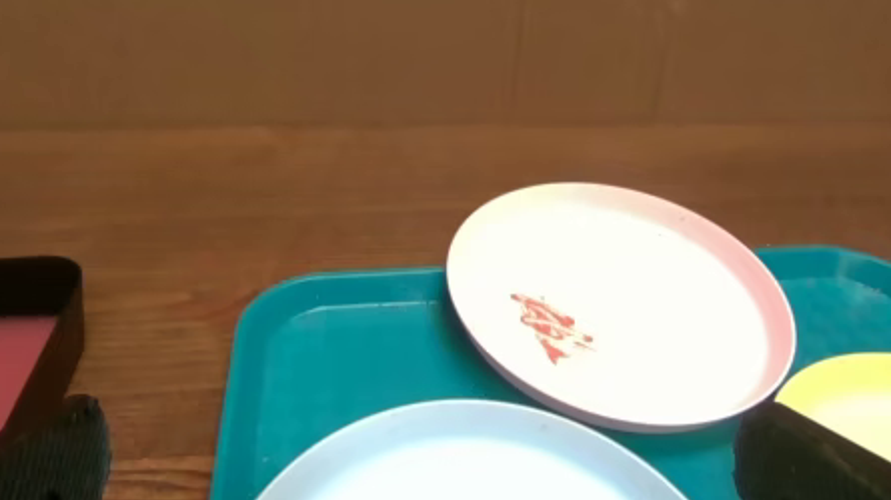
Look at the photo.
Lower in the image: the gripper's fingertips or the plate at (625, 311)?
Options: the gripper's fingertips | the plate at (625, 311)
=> the gripper's fingertips
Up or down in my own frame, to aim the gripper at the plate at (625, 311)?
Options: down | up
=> down
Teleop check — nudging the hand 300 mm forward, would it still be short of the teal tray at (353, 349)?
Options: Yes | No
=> No
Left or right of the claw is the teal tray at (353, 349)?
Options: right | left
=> left
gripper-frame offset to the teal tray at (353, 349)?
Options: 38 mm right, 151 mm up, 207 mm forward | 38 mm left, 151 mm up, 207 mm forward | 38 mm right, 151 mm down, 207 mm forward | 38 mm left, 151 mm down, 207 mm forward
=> 38 mm left, 151 mm down, 207 mm forward
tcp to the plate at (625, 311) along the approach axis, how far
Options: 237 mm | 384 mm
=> 237 mm
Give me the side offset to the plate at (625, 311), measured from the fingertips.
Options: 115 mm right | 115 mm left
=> 115 mm right
